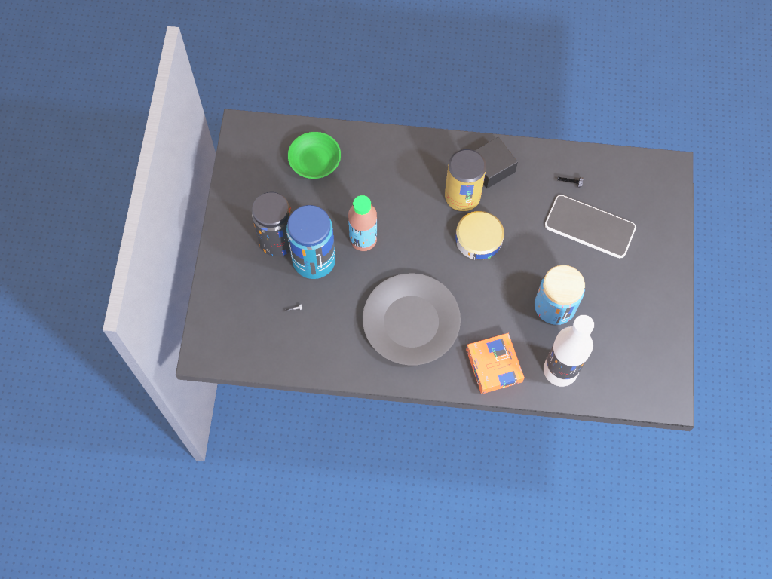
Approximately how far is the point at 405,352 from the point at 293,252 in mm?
259

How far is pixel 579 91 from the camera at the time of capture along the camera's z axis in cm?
282.6

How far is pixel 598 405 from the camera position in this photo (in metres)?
1.84

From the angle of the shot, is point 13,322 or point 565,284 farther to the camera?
point 13,322

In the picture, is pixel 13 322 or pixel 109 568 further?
pixel 13 322

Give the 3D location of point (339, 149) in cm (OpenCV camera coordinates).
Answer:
(-8.6, -25.9, 199.7)

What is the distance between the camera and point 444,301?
189.8 cm

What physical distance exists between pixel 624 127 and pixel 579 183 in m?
0.88

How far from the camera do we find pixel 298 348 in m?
1.88

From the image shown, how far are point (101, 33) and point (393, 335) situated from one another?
148.1cm

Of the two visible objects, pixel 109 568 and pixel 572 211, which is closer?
pixel 572 211

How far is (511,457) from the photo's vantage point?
2.46 meters

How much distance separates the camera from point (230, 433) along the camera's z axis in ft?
8.15

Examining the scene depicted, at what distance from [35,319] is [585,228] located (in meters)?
1.37

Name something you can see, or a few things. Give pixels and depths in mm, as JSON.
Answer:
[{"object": "plate", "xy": [411, 319], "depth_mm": 1894}]

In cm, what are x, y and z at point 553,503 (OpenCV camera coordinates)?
(37.7, 48.1, 242.7)

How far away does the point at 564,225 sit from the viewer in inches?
77.08

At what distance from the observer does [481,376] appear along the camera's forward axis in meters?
1.83
